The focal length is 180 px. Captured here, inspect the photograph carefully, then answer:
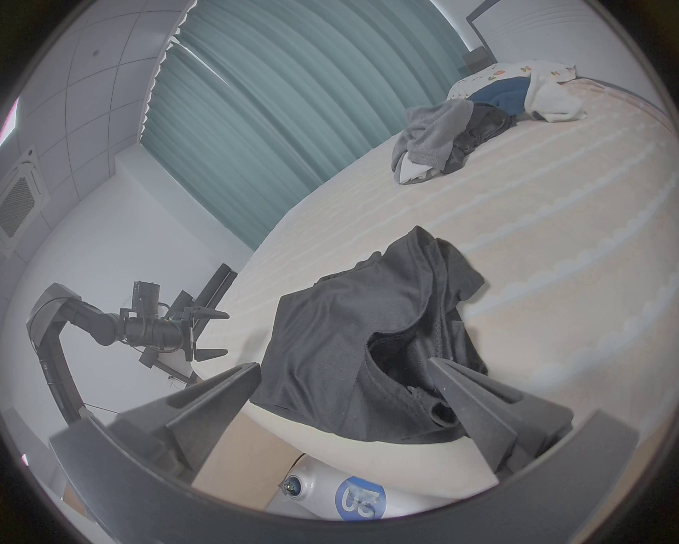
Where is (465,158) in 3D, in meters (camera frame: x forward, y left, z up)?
(0.297, -0.265, 0.239)

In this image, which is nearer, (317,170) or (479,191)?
(479,191)

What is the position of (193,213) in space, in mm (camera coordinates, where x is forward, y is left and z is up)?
(2043, 2006, 813)

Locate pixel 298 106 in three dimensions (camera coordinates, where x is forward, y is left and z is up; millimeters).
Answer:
(1184, 337, 1382)

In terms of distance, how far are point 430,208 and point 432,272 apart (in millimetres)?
162

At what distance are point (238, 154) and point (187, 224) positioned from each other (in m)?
1.192

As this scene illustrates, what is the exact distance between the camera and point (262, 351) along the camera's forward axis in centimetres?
33.7

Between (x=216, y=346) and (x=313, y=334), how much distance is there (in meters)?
0.539

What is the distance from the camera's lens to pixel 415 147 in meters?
0.307

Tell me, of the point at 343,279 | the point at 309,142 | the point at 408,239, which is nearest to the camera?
the point at 408,239

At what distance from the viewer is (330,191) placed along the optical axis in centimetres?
95.8

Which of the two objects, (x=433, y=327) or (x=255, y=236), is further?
(x=255, y=236)

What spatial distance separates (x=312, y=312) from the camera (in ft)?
0.852

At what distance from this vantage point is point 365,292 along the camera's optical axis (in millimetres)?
229

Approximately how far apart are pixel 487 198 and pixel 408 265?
16.0cm

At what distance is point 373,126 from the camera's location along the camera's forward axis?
1.225 metres

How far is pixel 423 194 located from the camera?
0.319 m

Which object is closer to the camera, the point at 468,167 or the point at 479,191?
the point at 479,191

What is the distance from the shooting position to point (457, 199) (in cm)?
24.5

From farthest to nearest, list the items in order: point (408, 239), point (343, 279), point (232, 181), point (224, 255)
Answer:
1. point (224, 255)
2. point (232, 181)
3. point (343, 279)
4. point (408, 239)

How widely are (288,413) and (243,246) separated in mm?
2794

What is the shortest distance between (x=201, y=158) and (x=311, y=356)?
2.596 meters

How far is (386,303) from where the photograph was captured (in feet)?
0.645
